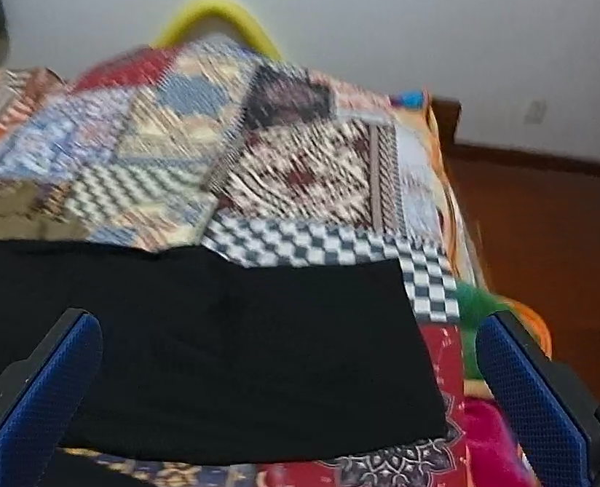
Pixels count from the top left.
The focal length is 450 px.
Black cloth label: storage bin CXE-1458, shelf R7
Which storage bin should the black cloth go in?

The black cloth should go in storage bin CXE-1458.

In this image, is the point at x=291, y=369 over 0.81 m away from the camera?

No.

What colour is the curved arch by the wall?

Yellow

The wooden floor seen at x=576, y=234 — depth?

Its depth is about 1.42 m.

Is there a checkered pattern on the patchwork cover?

Yes, part of the patchwork cover has a checkered pattern.

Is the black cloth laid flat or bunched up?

Laid flat

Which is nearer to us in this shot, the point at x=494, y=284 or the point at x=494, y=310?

The point at x=494, y=310 is nearer.

